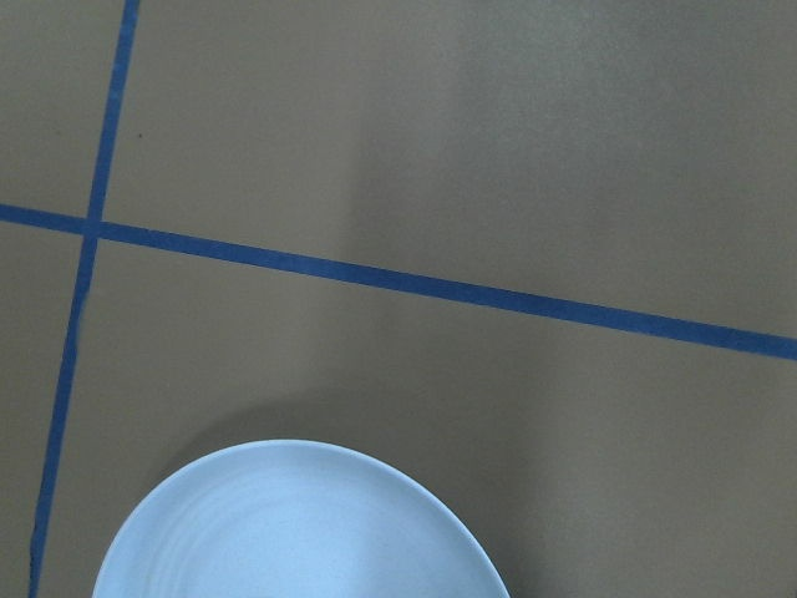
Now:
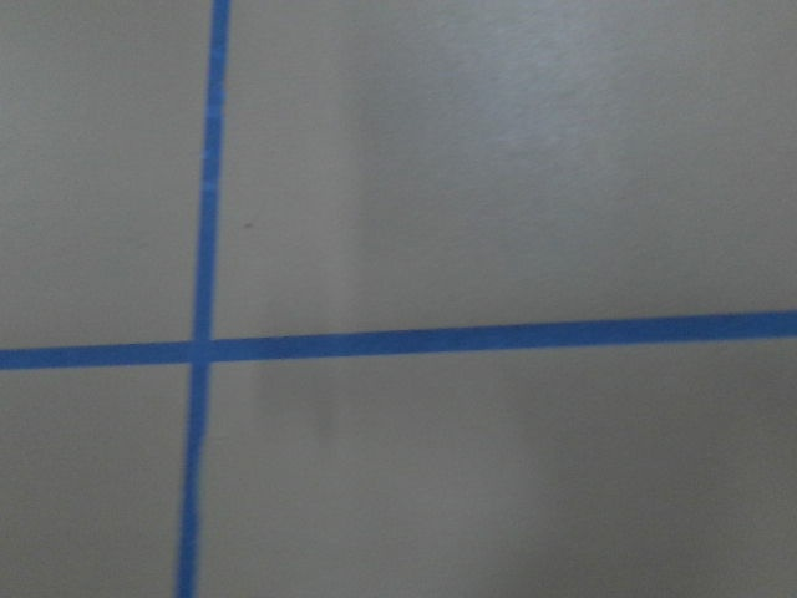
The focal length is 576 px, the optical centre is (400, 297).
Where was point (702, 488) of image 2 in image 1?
[422, 395]
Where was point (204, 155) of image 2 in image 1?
[115, 67]
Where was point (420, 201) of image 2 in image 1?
[274, 143]
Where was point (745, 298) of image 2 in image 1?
[486, 268]
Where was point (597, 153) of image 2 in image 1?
[412, 134]
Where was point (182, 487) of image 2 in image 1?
[67, 327]
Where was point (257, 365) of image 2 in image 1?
[132, 247]
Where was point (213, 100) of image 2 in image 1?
[128, 19]
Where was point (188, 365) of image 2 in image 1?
[81, 236]
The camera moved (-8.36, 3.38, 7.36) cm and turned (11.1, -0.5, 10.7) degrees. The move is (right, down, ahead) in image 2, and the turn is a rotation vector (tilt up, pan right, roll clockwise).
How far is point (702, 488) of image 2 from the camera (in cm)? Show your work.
Match in image 1: (422, 395)
Lens distortion: small
Corrected for the turn = (422, 395) rotated by (-11.1, 0.5, -10.7) degrees = (458, 508)
Disparity in x = 458 - 702 = -244 px
Pixels from centre = 458 - 400 = 58 px
Depth = (focal length · move right - pixels from centre · move ahead) / disparity = (576 · (-8.36) - 58 · 7.36) / (-244) = (-4815.36 - 426.88) / (-244) = -5242.24 / (-244) = 21.5 cm
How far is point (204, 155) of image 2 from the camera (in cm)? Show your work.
Match in image 1: (115, 67)
Lens distortion: small
Corrected for the turn = (115, 67) rotated by (-11.1, 0.5, -10.7) degrees = (109, 241)
Disparity in x = 109 - 204 = -95 px
Pixels from centre = 109 - 400 = -291 px
Depth = (focal length · move right - pixels from centre · move ahead) / disparity = (576 · (-8.36) - (-291) · 7.36) / (-95) = (-4815.36 - (-2141.76)) / (-95) = -2673.6 / (-95) = 28.1 cm
